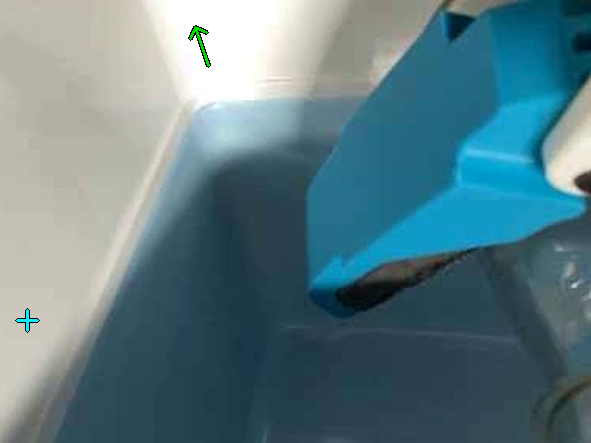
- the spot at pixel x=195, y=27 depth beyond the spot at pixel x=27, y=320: 0.060 metres.
